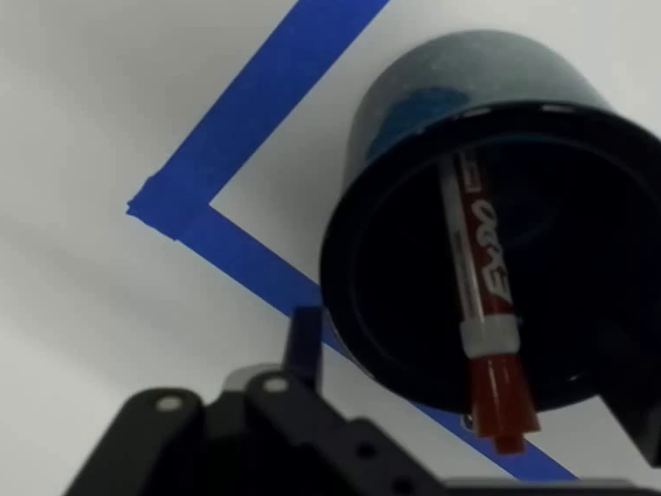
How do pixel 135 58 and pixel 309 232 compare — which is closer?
pixel 135 58

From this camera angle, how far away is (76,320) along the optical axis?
302mm

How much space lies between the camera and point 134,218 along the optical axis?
10.70 inches

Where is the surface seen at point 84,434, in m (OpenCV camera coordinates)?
(-0.133, 0.101, 0.344)

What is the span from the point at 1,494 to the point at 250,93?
294 mm

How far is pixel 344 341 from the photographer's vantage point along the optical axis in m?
0.188

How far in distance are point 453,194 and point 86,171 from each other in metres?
0.151

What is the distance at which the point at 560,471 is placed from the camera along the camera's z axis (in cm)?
34.2

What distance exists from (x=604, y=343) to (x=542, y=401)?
0.046 metres

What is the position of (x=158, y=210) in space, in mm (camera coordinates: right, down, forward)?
(-72, -16, 269)

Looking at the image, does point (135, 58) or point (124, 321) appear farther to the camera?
point (124, 321)

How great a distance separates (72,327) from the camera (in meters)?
0.304

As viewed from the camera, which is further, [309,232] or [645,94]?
[309,232]

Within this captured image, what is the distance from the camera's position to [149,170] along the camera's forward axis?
26.0 cm

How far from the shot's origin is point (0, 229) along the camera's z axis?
27.8 centimetres

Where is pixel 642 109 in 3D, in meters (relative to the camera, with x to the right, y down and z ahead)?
(0.115, -0.051, 0.238)

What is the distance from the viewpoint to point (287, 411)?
0.111 meters

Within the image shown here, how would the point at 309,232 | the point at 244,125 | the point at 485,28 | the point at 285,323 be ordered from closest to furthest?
the point at 485,28 < the point at 244,125 < the point at 309,232 < the point at 285,323

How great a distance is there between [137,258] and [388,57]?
0.138 m

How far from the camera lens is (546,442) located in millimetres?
331

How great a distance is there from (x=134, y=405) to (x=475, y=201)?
0.404 feet

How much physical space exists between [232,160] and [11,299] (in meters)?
0.131

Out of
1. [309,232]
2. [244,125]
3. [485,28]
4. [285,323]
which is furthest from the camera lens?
[285,323]
